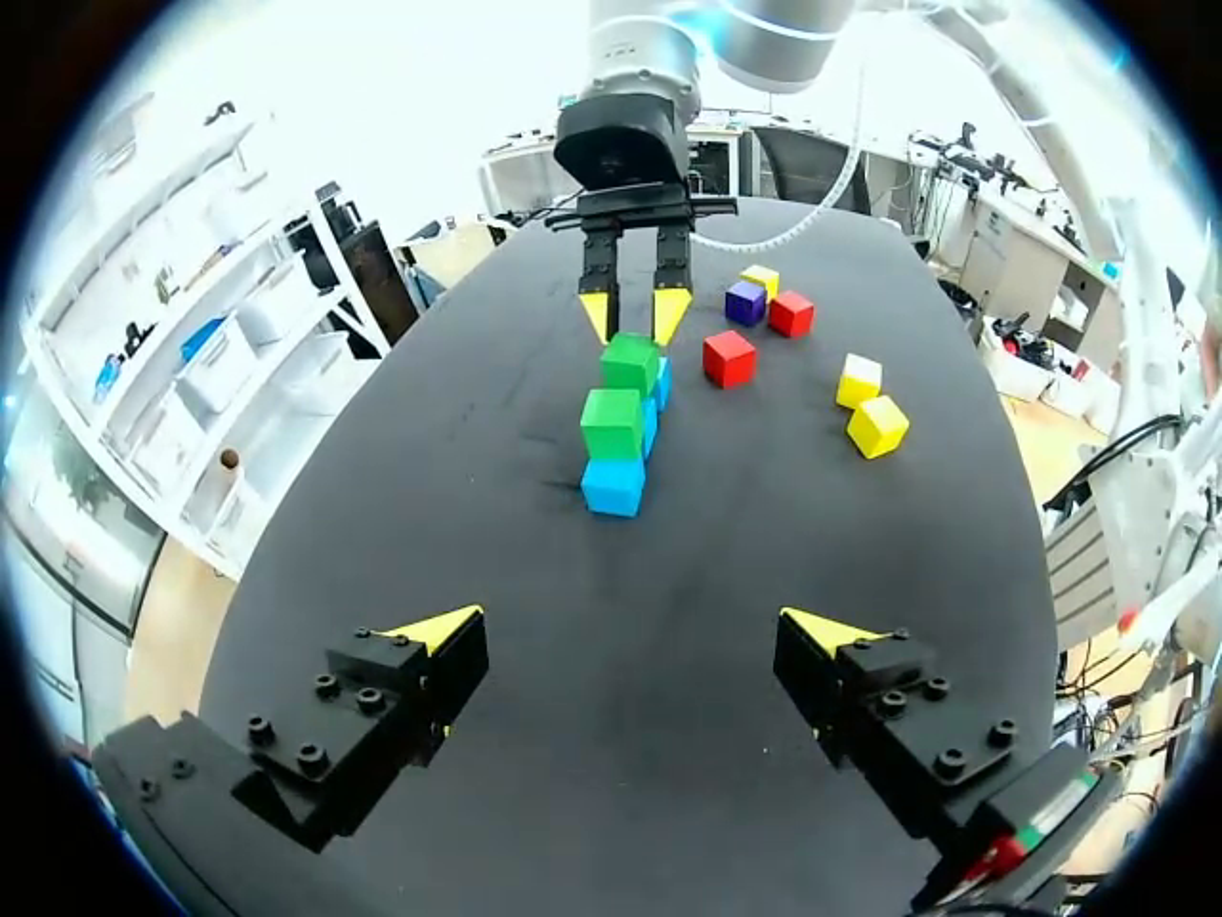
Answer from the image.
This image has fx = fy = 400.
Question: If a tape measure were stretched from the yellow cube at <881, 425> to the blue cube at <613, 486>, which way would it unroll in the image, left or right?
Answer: left

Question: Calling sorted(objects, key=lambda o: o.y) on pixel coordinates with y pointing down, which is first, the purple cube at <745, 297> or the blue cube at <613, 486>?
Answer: the purple cube

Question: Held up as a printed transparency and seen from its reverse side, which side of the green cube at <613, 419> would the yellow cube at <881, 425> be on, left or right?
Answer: left

